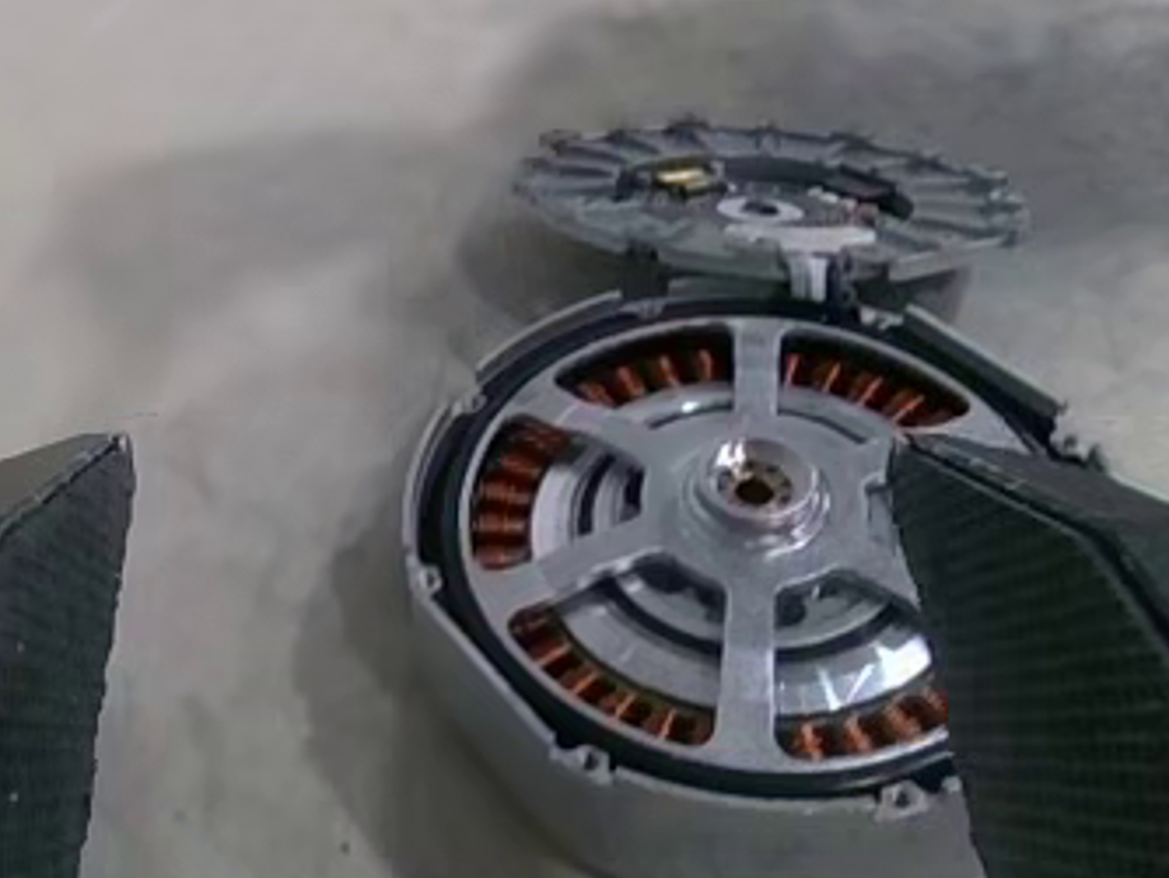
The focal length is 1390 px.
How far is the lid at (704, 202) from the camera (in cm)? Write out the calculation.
Real size ~ 8.7 cm
Opposite edges: (515, 186), (1024, 230)
Size in the image = sqrt((1024 - 515)**2 + (230 - 186)**2) = 511 px
Distance = focal length * real size / size in the image = 1390 * 8.7 / 511 = 23.7 cm
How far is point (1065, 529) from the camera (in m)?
0.080
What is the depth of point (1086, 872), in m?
0.076
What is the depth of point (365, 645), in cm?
20.3
